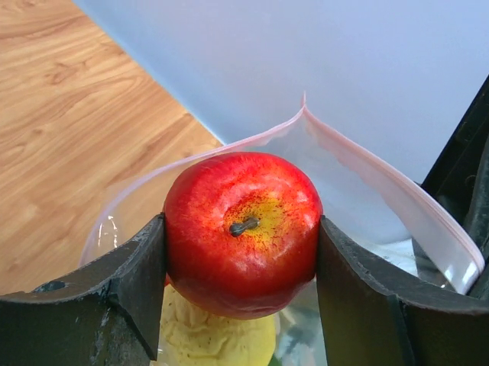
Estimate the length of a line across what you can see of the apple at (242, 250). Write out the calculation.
Actual size ~ 6.6 cm
Opposite edges: (242, 152), (242, 319)
Size in pixels = 319 - 152 = 167 px
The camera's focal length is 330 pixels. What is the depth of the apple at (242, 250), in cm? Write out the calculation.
Depth = focal length * actual size / size in pixels = 330 * 6.6 / 167 = 13.0 cm
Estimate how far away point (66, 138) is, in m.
0.45
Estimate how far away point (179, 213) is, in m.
0.12
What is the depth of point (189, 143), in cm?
60.6
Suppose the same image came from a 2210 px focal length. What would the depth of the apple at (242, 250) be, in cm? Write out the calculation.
Depth = focal length * actual size / size in pixels = 2210 * 6.6 / 167 = 87.3 cm
